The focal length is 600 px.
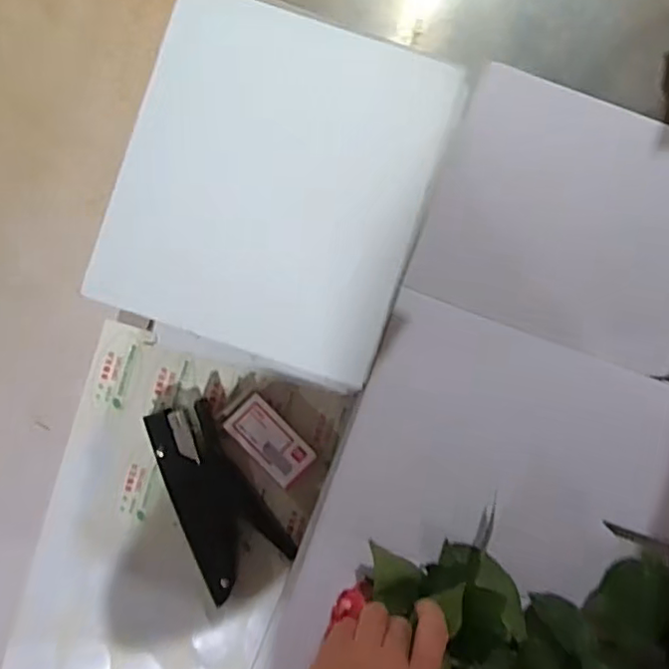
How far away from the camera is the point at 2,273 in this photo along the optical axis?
0.507 m

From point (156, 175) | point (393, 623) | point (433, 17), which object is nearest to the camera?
point (156, 175)

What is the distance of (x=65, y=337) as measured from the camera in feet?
1.670

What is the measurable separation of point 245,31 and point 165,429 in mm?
286

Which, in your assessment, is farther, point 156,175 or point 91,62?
point 91,62

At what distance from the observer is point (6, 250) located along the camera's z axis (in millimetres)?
509

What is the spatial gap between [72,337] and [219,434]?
0.158 metres

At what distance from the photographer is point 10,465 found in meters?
0.486

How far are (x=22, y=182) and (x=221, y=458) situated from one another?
0.947ft

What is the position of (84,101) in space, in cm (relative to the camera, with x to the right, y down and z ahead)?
(-21.2, -19.8, 50.8)

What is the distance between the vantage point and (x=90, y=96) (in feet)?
1.667

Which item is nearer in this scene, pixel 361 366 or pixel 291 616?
pixel 361 366

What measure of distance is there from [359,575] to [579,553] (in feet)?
0.534

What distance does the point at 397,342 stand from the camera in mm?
451

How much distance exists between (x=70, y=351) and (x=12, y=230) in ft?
0.375

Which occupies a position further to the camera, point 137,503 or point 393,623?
point 137,503

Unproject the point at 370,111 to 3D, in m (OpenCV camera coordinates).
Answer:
(0.019, -0.118, 0.317)

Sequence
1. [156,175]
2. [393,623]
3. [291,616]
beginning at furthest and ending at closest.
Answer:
[291,616] > [393,623] > [156,175]

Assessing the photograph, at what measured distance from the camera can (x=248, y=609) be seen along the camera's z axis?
0.478 m

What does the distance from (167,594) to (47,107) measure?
0.416 m

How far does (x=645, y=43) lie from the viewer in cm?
48.9

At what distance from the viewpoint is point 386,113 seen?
1.040 ft

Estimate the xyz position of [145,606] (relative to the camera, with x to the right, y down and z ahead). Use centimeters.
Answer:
(-14.9, 21.6, 47.4)
